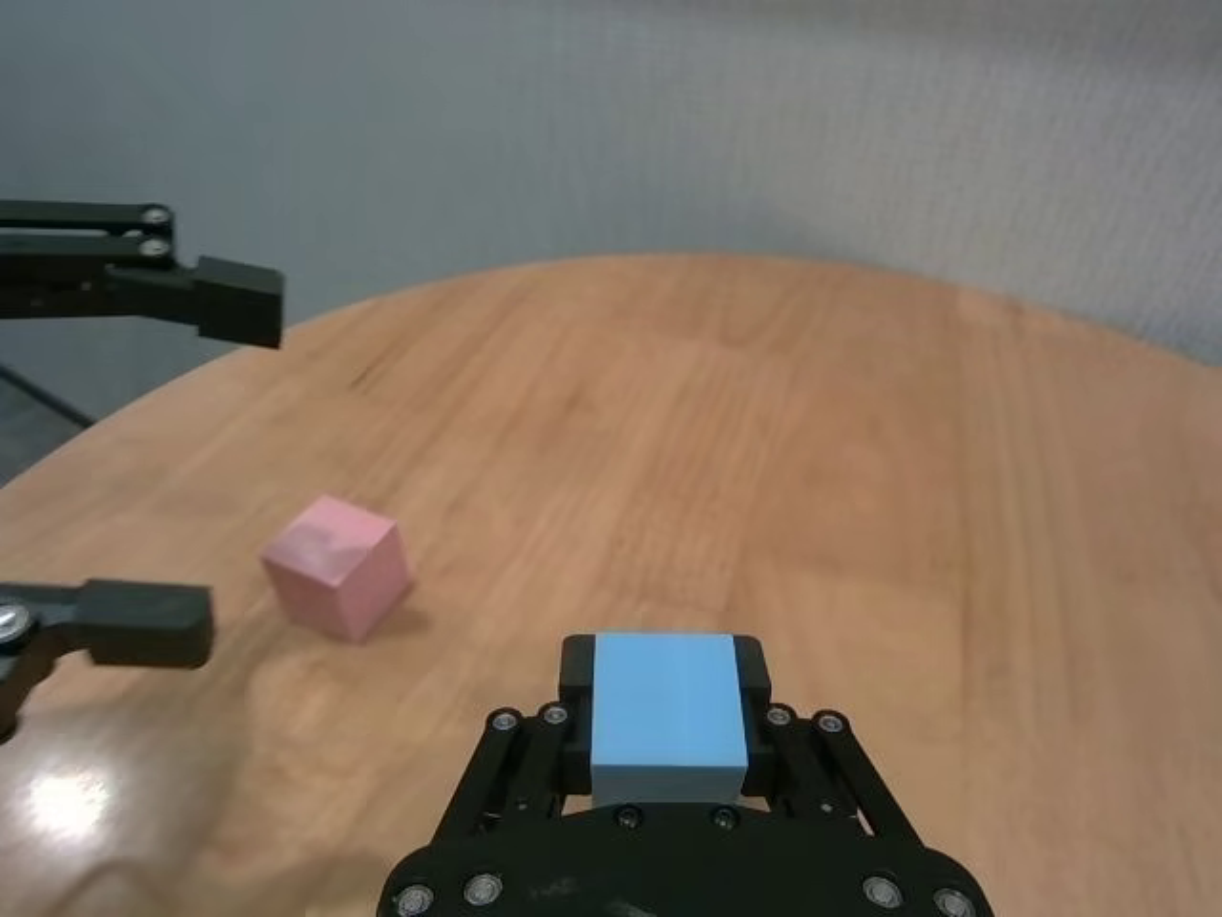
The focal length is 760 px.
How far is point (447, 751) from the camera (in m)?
0.21
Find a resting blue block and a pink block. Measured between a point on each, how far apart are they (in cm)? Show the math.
Resting blue block: pixel (669, 702), depth ≈ 14.1 cm
Pink block: pixel (337, 564), depth ≈ 22.7 cm
Offset across the image ≈ 9.5 cm
Depth offset = 22.7 − 14.1 = 8.6 cm
Distance = √(offset across the image² + depth offset²) = √(9.5² + 8.6²) = 12.8 cm
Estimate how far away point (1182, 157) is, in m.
0.34
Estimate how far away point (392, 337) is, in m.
0.39
